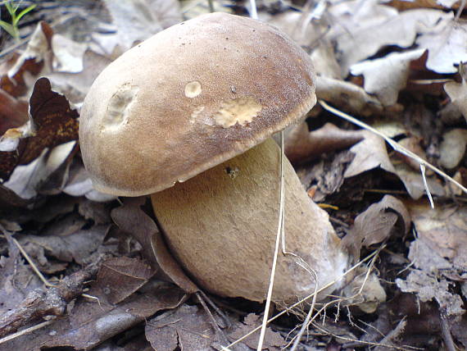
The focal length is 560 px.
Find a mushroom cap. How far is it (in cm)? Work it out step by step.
Position in the image: (191, 102)
Edge pixels: (83, 154), (301, 49)
Span in pixels = sqrt((301 - 83)^2 + (154 - 49)^2) = 242 px
Real span ≈ 7.9 cm
Distance = focal length * real span / span in pixels = 560 * 7.9 / 242 = 18.3 cm
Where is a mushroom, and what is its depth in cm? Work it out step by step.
Position in the image: (215, 153)
Edge pixels: (153, 38), (293, 298)
Span in pixels = sqrt((293 - 153)^2 + (298 - 38)^2) = 295 px
Real span ≈ 10.1 cm
Distance = focal length * real span / span in pixels = 560 * 10.1 / 295 = 19.2 cm
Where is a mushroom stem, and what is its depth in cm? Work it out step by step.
Position in the image: (247, 229)
Edge pixels: (152, 194), (347, 266)
Span in pixels = sqrt((347 - 152)^2 + (266 - 194)^2) = 208 px
Real span ≈ 8.0 cm
Distance = focal length * real span / span in pixels = 560 * 8.0 / 208 = 21.5 cm
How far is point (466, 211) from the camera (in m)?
0.248
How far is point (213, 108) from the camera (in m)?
0.179
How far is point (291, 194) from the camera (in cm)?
22.1
